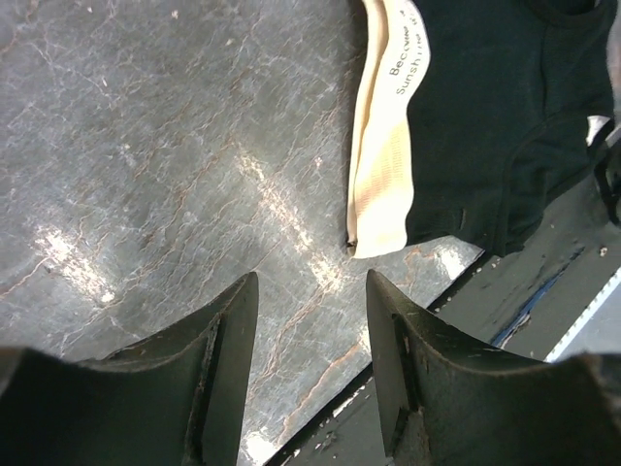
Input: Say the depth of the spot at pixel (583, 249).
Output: ~31.5 centimeters
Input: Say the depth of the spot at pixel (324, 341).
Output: ~22.5 centimeters
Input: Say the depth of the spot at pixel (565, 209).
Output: ~30.3 centimeters
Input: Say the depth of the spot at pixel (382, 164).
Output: ~21.6 centimeters
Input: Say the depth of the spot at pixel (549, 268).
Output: ~30.3 centimeters
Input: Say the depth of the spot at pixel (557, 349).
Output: ~31.8 centimeters
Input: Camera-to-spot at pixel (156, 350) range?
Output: ~7.6 centimeters
